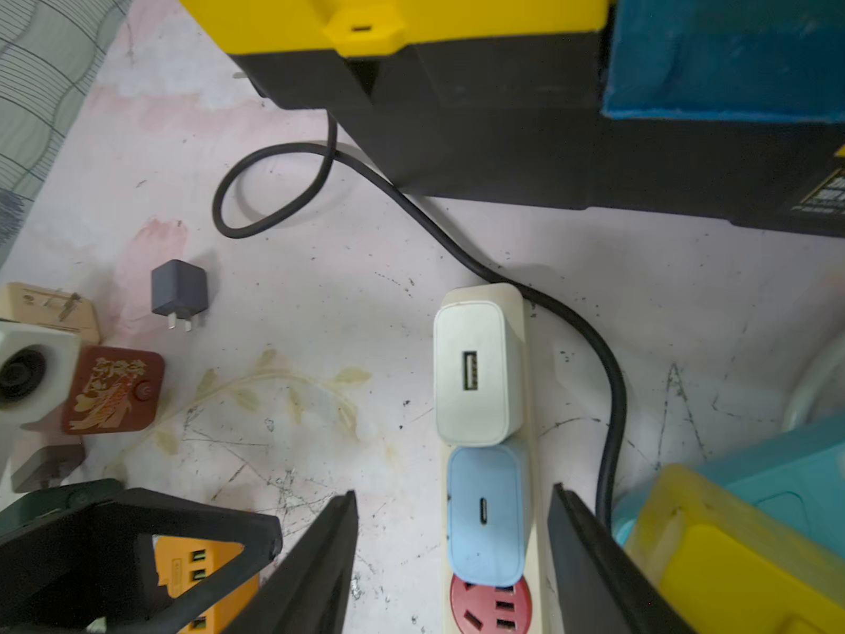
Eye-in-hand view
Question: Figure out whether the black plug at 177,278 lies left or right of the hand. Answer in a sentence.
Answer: Aligning the TCP with the black plug at 177,278 requires a shift to the left.

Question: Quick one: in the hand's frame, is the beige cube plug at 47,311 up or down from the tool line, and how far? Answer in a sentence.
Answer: The gripper's vertical error to the beige cube plug at 47,311, expressed in its own frame, is 4.6 cm down.

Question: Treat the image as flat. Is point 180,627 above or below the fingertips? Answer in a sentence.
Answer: Point 180,627 appears below the fingertips in the image.

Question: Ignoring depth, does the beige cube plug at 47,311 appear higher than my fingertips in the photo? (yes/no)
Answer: Yes.

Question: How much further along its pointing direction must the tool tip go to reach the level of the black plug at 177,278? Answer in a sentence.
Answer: Only counting the approach direction, the black plug at 177,278 is forward of the fingertip plane by 19.0 cm.

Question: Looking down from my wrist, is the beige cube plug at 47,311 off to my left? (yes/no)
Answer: yes

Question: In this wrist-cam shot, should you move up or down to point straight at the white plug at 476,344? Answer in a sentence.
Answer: In this camera frame, the fingers aim at the white plug at 476,344 once they move up.

